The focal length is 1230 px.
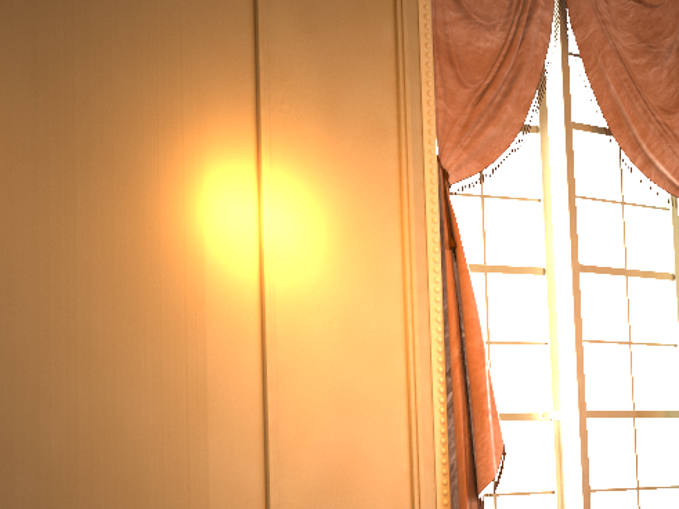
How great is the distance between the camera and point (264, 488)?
4.10 m

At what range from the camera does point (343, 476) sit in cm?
434

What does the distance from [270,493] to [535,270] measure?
66.8 inches

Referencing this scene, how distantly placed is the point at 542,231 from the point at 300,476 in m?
1.67

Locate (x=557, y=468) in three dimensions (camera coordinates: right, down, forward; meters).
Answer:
(0.91, 0.89, 5.03)

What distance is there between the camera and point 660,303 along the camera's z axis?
5.34 meters

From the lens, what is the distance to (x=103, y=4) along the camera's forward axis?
12.8ft

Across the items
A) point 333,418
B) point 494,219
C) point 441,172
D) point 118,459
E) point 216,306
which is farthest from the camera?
point 494,219

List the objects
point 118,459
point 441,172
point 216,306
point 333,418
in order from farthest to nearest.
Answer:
1. point 441,172
2. point 333,418
3. point 216,306
4. point 118,459

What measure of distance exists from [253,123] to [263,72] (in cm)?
19

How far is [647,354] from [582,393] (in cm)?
44

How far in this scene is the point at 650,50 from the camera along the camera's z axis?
5299 mm

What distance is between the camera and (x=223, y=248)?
13.6 ft

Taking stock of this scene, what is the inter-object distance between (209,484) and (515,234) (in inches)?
74.9

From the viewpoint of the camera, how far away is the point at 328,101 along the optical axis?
4.59 meters

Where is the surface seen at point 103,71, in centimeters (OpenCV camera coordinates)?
(-70, -54, 385)

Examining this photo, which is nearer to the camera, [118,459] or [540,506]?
[118,459]

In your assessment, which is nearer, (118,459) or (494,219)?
(118,459)

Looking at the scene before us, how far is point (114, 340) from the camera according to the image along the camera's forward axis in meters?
3.72

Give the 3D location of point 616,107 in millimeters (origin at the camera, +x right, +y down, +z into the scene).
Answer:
(1183, -633, 5237)

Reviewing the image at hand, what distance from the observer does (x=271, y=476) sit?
410 cm

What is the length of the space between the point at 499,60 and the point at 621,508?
1.93 meters
